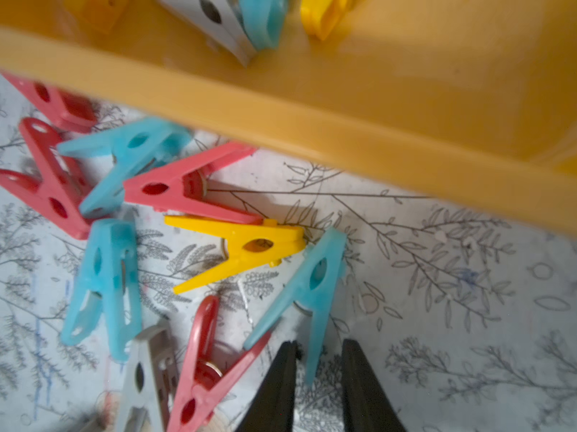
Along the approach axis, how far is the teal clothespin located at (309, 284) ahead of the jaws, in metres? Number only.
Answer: 0.011
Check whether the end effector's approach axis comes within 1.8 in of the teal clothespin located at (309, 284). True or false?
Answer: True
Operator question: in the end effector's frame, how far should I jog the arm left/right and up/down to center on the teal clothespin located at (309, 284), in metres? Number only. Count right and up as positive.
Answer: -0.004, 0.024
